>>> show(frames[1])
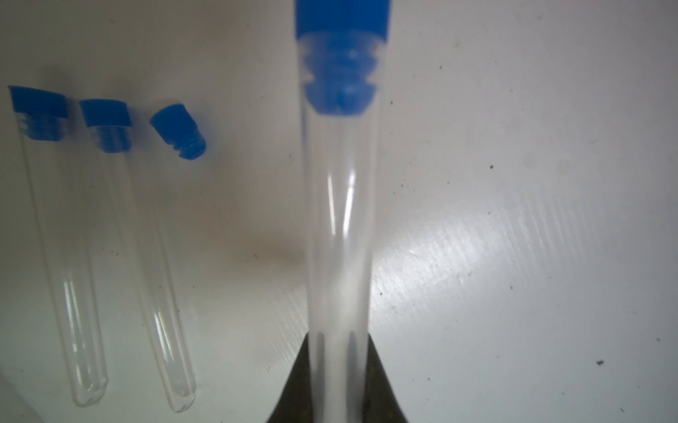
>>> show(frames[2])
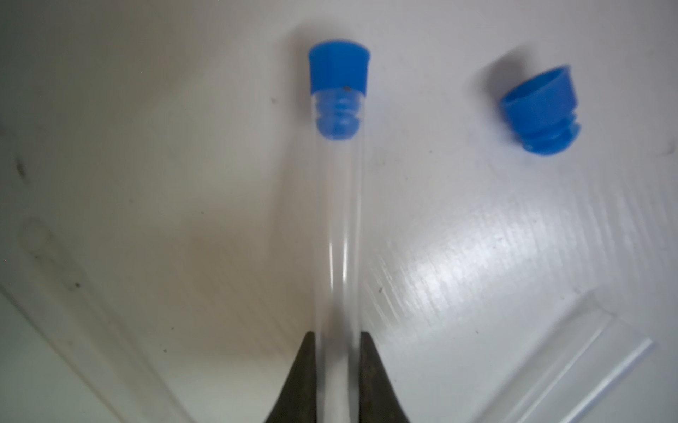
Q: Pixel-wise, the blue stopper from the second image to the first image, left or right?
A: left
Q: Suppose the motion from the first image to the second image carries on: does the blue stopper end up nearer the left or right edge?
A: right
